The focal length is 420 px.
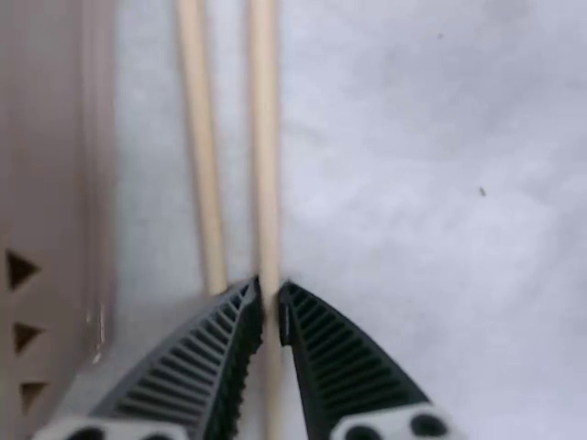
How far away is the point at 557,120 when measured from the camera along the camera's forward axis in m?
0.114

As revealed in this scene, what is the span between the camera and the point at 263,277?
0.138m

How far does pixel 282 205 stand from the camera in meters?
0.126

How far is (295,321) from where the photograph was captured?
127 mm

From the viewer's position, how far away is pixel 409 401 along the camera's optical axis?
0.330 ft

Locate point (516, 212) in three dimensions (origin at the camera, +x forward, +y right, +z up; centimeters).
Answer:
(12.4, 6.8, 0.1)

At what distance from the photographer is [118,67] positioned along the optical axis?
0.130m

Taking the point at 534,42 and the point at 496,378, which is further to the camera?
the point at 496,378

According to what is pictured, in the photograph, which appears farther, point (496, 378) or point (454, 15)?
point (496, 378)

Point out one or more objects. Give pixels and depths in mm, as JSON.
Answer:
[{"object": "free chopstick", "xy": [201, 165], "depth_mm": 136}, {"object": "gripped chopstick", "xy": [264, 138], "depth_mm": 117}]

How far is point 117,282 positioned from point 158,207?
34mm

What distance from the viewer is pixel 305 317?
0.417 feet

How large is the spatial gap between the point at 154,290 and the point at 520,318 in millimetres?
126

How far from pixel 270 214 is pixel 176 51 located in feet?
0.187

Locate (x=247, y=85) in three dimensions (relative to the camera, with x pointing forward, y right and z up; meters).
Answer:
(0.116, -0.011, 0.036)

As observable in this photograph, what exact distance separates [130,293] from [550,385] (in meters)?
0.155

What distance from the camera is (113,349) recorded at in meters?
0.159
